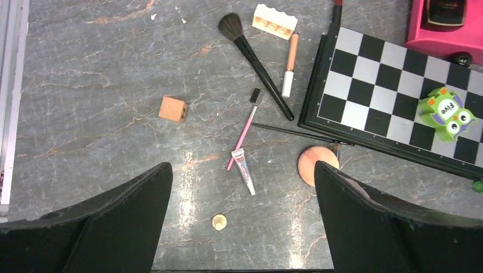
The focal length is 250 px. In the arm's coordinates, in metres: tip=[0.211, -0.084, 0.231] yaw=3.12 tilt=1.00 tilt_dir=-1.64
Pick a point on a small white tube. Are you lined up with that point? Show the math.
Small white tube: pixel (289, 74)
Going straight down, the gripper lands at: (233, 166)
Offset right in the picture ≈ 0.084 m
Offset up in the picture ≈ 0.140 m
Picture right, in the arm's axes = (cos(yaw), sin(yaw)) = (cos(3.12), sin(3.12)) = (-1.000, 0.022)
Picture up, in the arm's axes = (-sin(yaw), cos(yaw)) = (-0.022, -1.000)
Move = offset right × picture right + offset up × picture up = 0.084 × (-1.000, 0.022) + 0.140 × (-0.022, -1.000) = (-0.087, -0.138) m
Target = tip + move = (0.211, -0.084) + (-0.087, -0.138) = (0.124, -0.222) m
Length of the move = √((-0.087)² + (-0.138)²) = 0.163 m
Lined up (within 0.02 m)? 0.163 ≥ 0.02, so no
